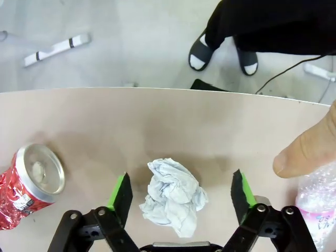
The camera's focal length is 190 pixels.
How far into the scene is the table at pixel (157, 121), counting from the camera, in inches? 5.8 inches.
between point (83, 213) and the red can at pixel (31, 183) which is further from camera Point (83, 213).
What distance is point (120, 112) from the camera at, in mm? 144 millimeters.
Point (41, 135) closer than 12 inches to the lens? Yes.
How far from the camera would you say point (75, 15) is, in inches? 35.0 inches.
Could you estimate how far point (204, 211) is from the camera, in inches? 6.5 inches.
